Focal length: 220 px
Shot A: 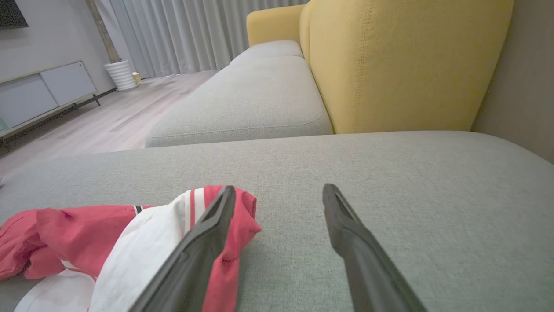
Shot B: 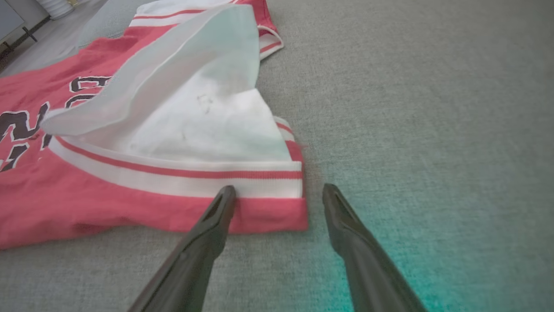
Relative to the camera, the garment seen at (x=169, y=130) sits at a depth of 0.4 feet.
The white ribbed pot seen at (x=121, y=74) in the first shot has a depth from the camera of 10.0 feet.
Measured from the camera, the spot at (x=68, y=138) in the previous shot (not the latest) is 5.6 feet away.
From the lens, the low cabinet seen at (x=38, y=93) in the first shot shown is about 6.1 feet away.
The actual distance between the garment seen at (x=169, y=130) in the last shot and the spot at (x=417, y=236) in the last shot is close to 0.4 feet.
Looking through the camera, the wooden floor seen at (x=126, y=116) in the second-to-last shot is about 6.6 feet away.
